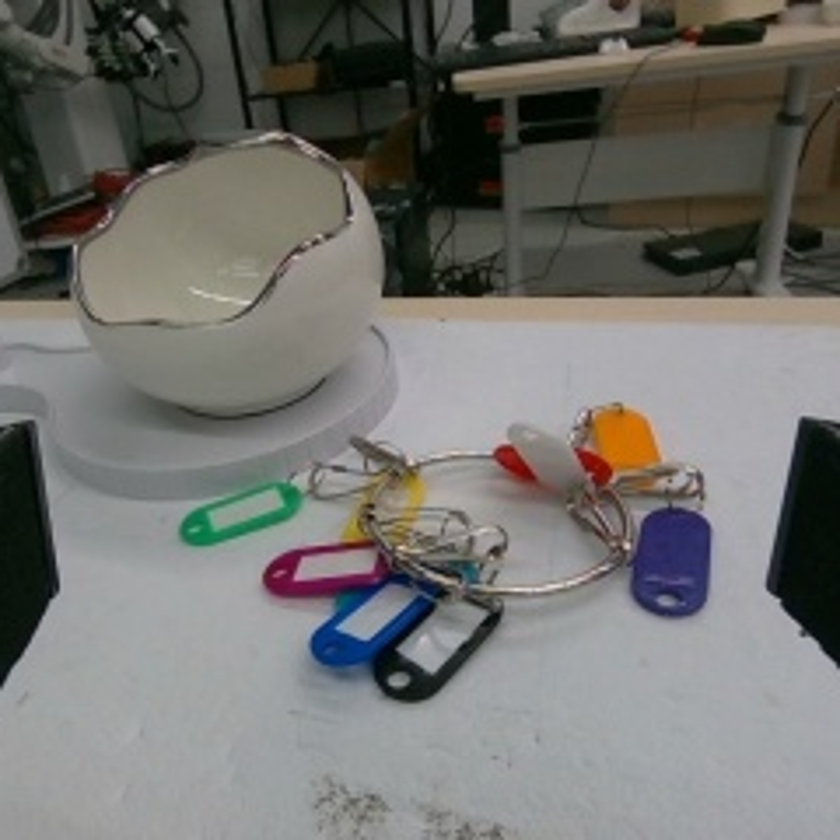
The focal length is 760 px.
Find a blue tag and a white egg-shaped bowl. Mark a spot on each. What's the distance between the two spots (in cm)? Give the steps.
Blue tag: at (670, 561), depth ~ 23.4 cm
White egg-shaped bowl: at (229, 264), depth ~ 37.8 cm
Gap across the image ~ 19.6 cm
Depth gap = 37.8 - 23.4 = 14.4 cm
Straight-line distance = sqrt(gap across the image**2 + depth gap**2) = sqrt(19.6**2 + 14.4**2) = 24.3 cm
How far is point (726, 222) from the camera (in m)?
2.254
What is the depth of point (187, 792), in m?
0.194
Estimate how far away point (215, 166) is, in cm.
35.0
